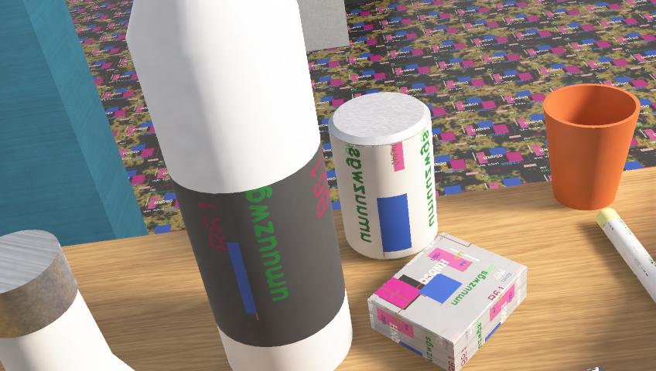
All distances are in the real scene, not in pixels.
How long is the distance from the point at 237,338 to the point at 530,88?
6.560 feet

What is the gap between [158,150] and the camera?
7.415 ft

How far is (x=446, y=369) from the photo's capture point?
44.2 cm

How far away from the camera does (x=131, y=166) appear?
2.197 meters

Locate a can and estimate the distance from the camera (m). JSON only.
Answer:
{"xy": [385, 174], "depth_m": 0.488}

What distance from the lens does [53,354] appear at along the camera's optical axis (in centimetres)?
21.4

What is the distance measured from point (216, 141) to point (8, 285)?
158 millimetres

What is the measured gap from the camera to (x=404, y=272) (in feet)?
1.579

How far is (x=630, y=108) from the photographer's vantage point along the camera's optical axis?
53.2cm

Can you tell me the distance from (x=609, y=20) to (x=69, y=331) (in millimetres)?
2718

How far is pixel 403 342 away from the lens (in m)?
0.462

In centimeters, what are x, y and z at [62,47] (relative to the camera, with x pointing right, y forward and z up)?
(-45.9, 121.2, 23.9)

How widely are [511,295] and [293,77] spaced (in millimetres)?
221

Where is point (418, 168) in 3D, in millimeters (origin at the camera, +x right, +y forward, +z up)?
(64, 496, 12)

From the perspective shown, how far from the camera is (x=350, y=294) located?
51.2cm

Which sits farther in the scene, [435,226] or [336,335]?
[435,226]

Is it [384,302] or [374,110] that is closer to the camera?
[384,302]

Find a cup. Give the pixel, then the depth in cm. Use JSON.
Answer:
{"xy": [589, 148], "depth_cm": 51.4}
